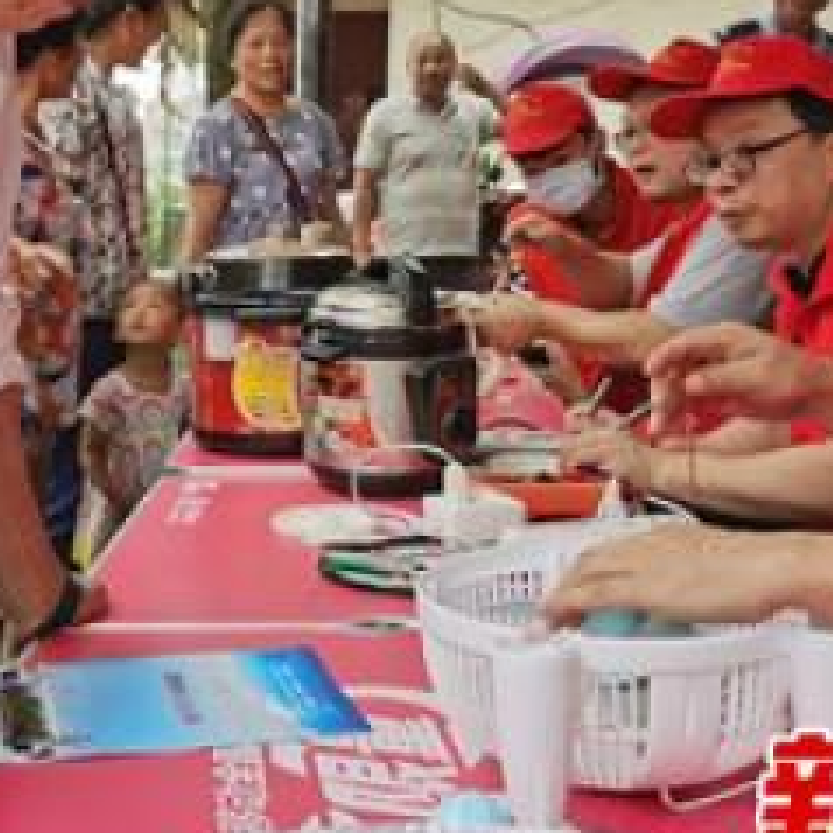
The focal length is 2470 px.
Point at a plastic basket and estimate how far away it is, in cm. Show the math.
Pixel: (621, 677)
Edges: (418, 593), (775, 733)
Size in pixels = sqrt((775 - 418)**2 + (733 - 593)**2) = 383 px
True size ~ 26.4 cm
Distance from the camera = focal length * true size / size in pixels = 2470 * 26.4 / 383 = 170.3 cm
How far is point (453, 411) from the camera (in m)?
2.761
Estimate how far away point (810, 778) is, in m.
1.598
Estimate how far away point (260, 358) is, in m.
3.177
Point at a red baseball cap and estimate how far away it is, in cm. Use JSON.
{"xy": [761, 82], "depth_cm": 284.0}
